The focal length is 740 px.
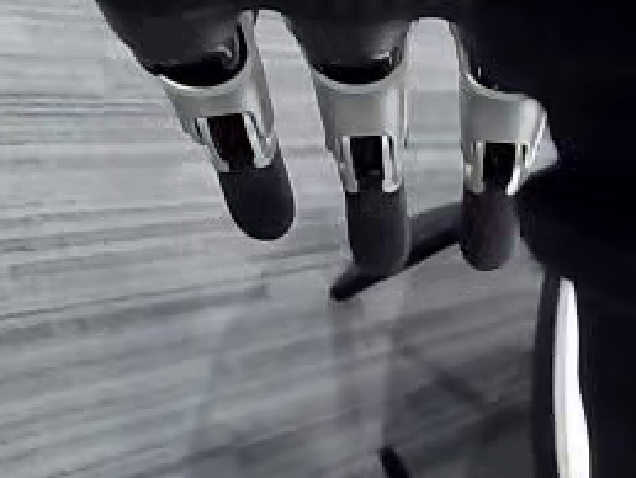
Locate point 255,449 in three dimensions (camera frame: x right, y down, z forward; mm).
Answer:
(-58, 194, 704)

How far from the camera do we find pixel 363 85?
0.541 ft

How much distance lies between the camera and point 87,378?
66.4cm

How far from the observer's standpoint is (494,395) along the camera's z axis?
0.869 meters

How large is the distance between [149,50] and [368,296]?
27.36 inches

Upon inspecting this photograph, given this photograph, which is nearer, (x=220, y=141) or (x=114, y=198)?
(x=220, y=141)

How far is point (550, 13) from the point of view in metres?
0.061

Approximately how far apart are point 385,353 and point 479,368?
13.6 centimetres

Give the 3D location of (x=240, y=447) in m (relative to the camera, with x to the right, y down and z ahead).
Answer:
(-0.070, 0.190, 0.699)

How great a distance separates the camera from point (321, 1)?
85 mm

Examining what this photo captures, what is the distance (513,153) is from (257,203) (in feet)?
0.221

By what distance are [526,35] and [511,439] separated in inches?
34.00

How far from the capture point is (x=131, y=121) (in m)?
0.756

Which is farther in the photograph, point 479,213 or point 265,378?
point 265,378

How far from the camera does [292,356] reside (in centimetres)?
75.4

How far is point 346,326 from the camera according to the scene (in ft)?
2.604

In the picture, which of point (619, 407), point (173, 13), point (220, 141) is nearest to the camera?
point (619, 407)

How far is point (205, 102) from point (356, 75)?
0.096 feet

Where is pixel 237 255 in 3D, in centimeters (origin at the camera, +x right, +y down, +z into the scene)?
(-7.2, 1.8, 76.1)

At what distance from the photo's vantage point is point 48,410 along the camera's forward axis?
644mm

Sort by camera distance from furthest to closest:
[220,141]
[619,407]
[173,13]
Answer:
[220,141]
[173,13]
[619,407]

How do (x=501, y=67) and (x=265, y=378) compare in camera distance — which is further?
(x=265, y=378)

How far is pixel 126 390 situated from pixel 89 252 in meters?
0.119
